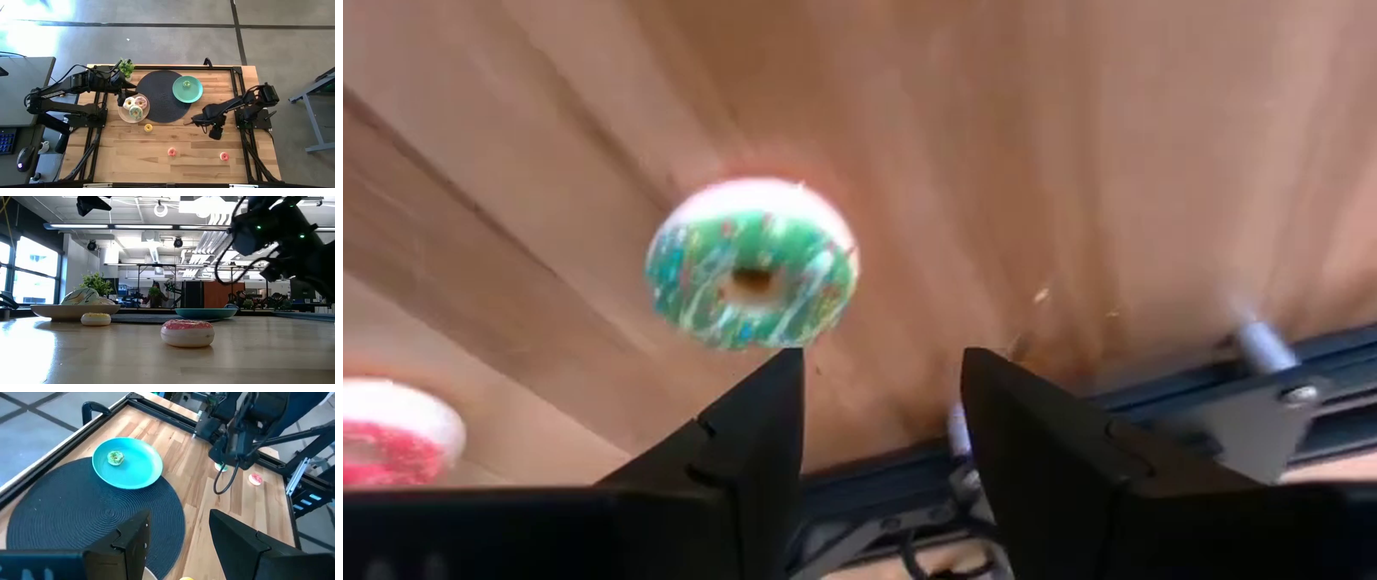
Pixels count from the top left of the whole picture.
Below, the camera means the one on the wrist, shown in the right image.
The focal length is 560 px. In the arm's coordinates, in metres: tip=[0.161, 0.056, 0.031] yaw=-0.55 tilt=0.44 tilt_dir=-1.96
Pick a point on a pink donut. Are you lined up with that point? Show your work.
Pink donut: pixel (369, 430)
Going straight down, the gripper lands at: (868, 218)
Gap right in the picture: about -0.153 m
Gap up in the picture: about -0.061 m
Picture right, in the arm's axes = (cos(yaw), sin(yaw)) = (cos(-0.55), sin(-0.55)) = (0.853, -0.523)
Picture up, in the arm's axes = (-sin(yaw), cos(yaw)) = (0.523, 0.853)
Move = gap right * picture right + gap up * picture up = -0.153 * (0.853, -0.523) + (-0.061) * (0.523, 0.853) = (-0.162, 0.028) m
New position = tip + move = (0.161, 0.056) + (-0.162, 0.028) = (-0.001, 0.084) m
Length of the move = sqrt((-0.162)^2 + 0.028^2) = 0.164 m
Lined up (within 0.02 m)? 0.164 >= 0.02, so no
